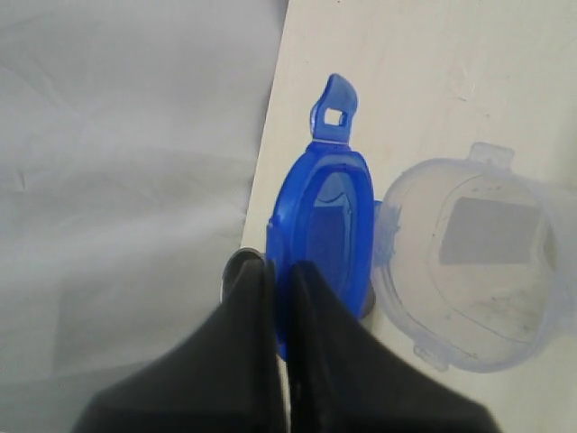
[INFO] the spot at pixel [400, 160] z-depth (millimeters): 394
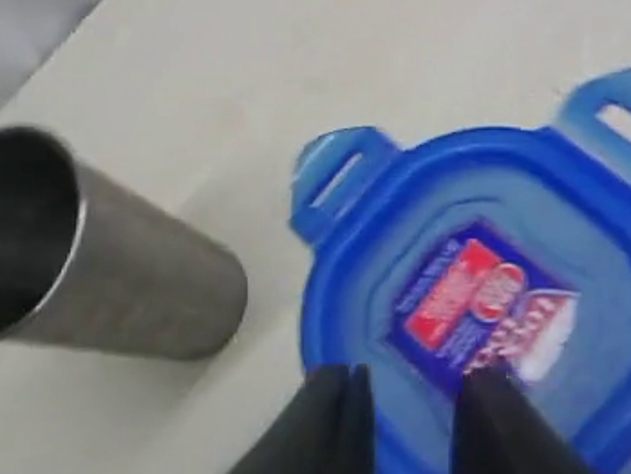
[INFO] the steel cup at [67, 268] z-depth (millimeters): 319
